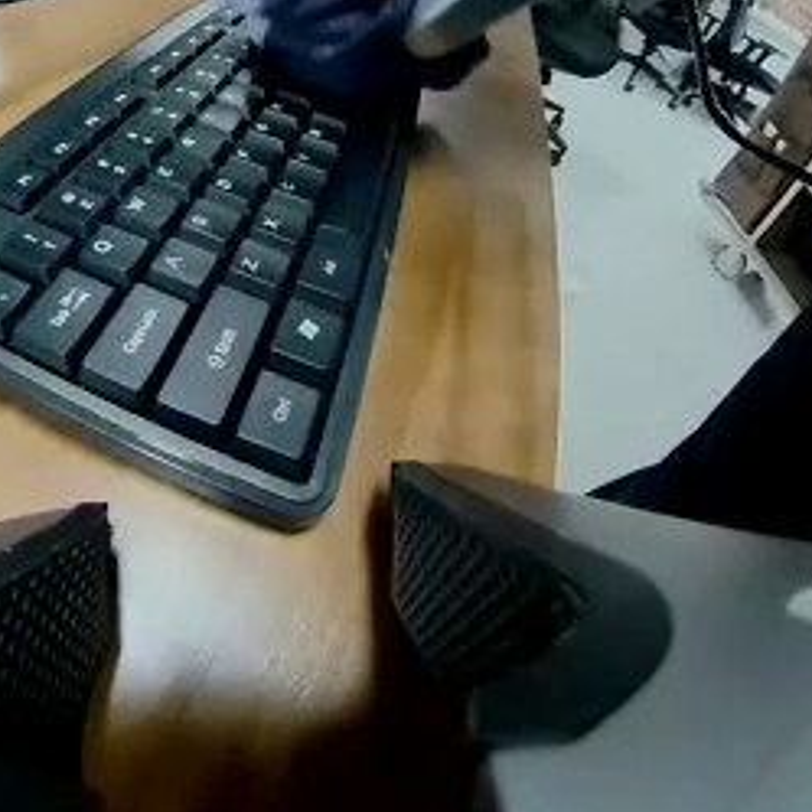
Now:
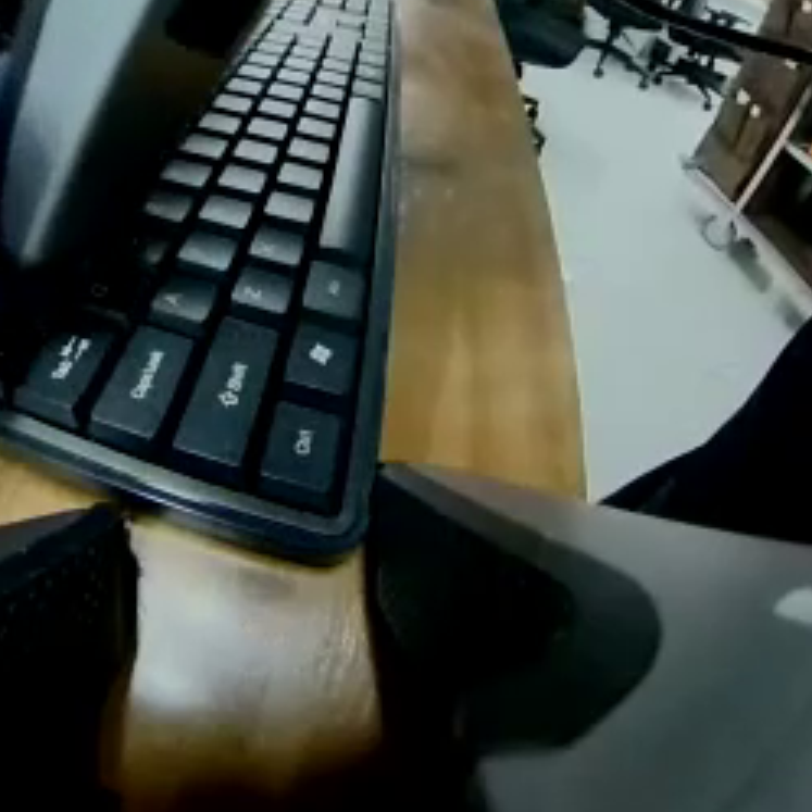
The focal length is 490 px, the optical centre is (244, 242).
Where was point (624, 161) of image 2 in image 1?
[644, 182]
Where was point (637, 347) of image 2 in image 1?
[632, 367]
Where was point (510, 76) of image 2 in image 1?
[535, 81]
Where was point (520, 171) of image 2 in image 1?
[529, 174]
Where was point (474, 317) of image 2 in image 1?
[465, 313]
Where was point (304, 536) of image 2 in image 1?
[276, 500]
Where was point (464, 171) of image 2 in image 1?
[474, 168]
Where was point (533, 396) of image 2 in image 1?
[512, 395]
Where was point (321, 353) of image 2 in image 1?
[309, 328]
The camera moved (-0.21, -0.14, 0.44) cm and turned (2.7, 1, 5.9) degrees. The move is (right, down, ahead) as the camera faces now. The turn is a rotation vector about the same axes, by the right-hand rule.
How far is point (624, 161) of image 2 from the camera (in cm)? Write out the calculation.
Match in image 1: (644, 182)
Lens distortion: too large to triangulate
Estimated depth ≈ 186.4 cm
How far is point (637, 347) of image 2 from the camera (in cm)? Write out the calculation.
Match in image 1: (632, 367)
Lens distortion: too large to triangulate
Estimated depth ≈ 109.6 cm
